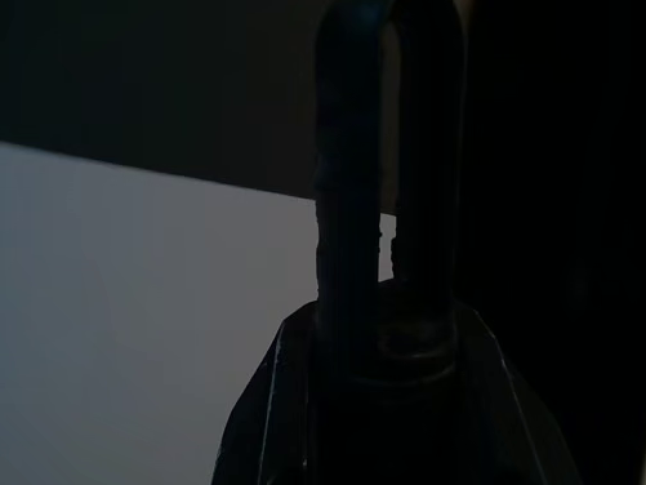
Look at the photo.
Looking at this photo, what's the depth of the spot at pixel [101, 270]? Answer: 13.9 inches from the camera.
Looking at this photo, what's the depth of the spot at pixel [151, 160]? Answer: 14.4 inches from the camera.
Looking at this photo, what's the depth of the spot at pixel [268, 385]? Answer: 2.9 inches from the camera.
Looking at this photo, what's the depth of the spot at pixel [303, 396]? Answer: 2.8 inches from the camera.
